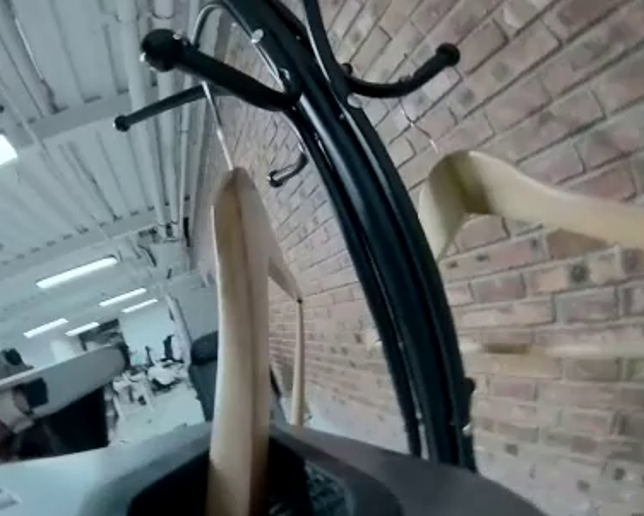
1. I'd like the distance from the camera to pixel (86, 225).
226.4 centimeters
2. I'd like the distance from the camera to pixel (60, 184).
153.2 centimeters
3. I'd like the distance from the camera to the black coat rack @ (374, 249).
18.1 centimeters
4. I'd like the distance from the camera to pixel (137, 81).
96.4 centimeters
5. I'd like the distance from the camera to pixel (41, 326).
212.3 centimeters
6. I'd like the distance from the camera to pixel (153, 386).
268.9 centimeters
